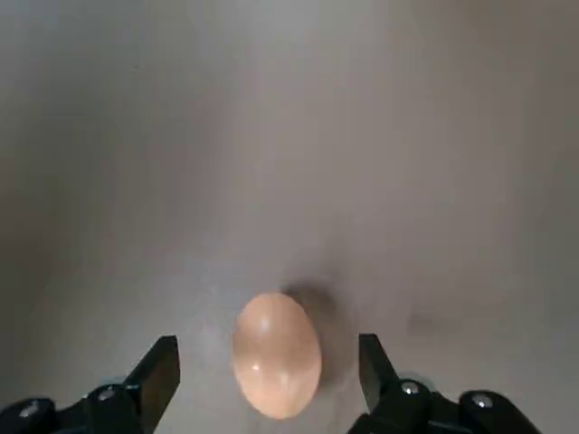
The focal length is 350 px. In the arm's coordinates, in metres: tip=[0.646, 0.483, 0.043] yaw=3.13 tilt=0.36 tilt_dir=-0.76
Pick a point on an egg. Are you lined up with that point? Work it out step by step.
Egg: pixel (276, 344)
Going straight down, the gripper lands at: (271, 341)
Error right in the image ≈ 0.002 m
Error up in the image ≈ -0.002 m
Image right, in the arm's axes = (cos(yaw), sin(yaw)) = (cos(3.13), sin(3.13)) = (-1.000, 0.012)
Image up, in the arm's axes = (-sin(yaw), cos(yaw)) = (-0.012, -1.000)
Move = error right * image right + error up * image up = 0.002 * (-1.000, 0.012) + (-0.002) * (-0.012, -1.000) = (-0.002, 0.002) m
New position = tip + move = (0.646, 0.483) + (-0.002, 0.002) = (0.644, 0.485) m
Length of the move = sqrt((-0.002)^2 + 0.002^2) = 0.003 m
Lined up (within 0.02 m)? 0.003 < 0.02, so yes
